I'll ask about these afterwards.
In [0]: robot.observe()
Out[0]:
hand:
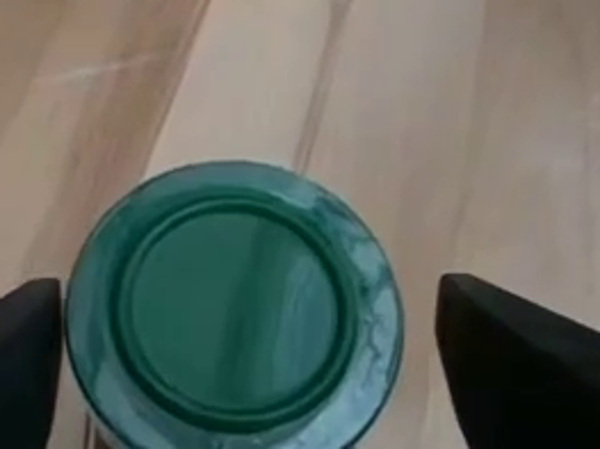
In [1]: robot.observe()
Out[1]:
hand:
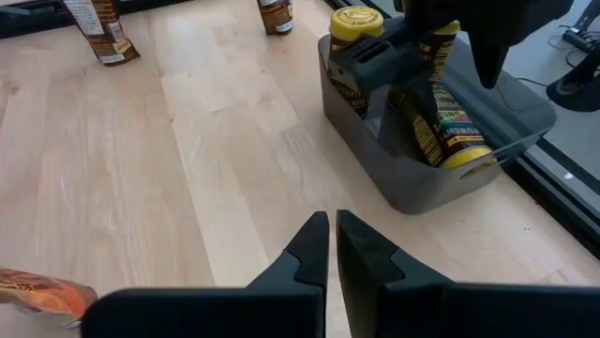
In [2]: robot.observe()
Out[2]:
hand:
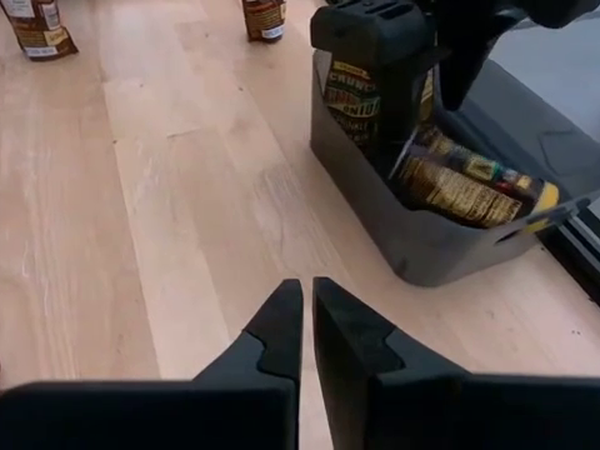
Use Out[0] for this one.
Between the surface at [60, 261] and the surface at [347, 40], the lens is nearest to the surface at [60, 261].
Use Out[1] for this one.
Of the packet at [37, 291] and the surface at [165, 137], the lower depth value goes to the packet at [37, 291].
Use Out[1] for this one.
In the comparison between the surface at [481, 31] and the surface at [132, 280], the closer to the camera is the surface at [481, 31].
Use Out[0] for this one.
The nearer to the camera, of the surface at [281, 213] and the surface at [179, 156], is the surface at [281, 213].
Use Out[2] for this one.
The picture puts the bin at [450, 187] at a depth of 11 inches.
